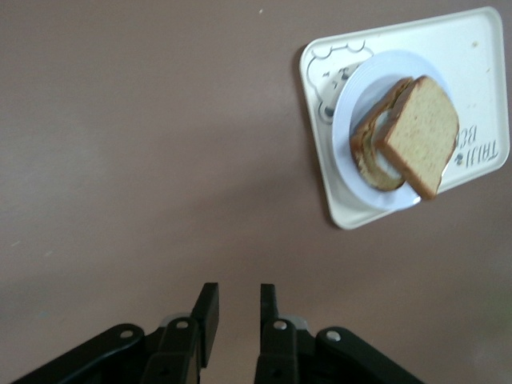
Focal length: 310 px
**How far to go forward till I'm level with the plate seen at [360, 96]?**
10.7 inches

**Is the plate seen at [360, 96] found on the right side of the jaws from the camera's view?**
yes

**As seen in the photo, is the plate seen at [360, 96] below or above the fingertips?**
above

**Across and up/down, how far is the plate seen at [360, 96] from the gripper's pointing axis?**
right 5.8 inches, up 6.8 inches

